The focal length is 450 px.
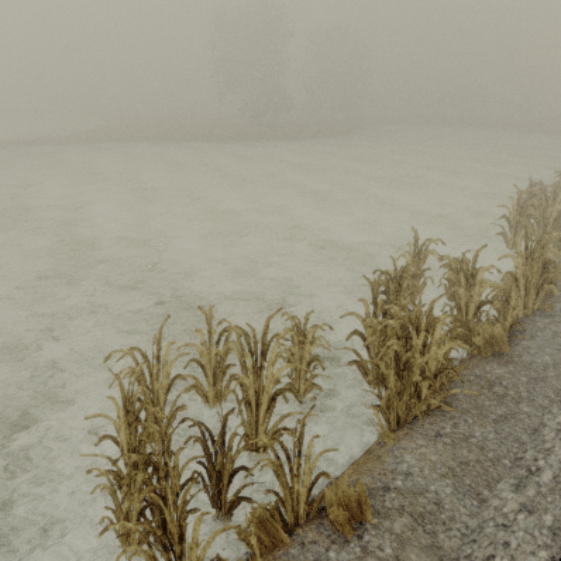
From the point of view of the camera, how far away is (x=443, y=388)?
6296 mm

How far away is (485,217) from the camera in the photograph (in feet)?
53.7

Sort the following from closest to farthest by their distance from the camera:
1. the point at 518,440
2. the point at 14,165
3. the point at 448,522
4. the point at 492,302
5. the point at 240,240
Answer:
the point at 448,522 < the point at 518,440 < the point at 492,302 < the point at 240,240 < the point at 14,165

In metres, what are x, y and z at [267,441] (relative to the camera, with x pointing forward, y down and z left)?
(3.97, 1.31, 0.13)

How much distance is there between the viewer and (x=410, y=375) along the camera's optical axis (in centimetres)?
537

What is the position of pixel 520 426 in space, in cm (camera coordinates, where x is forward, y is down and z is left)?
(529, 149, -252)

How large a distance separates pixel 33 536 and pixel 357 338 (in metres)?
5.57

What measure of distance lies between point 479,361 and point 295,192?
14.2 m

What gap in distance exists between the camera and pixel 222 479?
440 centimetres

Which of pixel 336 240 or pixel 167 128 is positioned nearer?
pixel 336 240

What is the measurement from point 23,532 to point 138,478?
64.2 inches

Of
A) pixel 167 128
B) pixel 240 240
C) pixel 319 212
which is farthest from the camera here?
pixel 167 128

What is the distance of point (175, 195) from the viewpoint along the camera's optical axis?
730 inches

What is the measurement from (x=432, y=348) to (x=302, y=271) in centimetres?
603

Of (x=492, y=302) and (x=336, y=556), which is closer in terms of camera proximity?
(x=336, y=556)

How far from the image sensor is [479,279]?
7.31 metres

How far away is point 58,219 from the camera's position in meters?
14.5

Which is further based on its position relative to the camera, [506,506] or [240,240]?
[240,240]
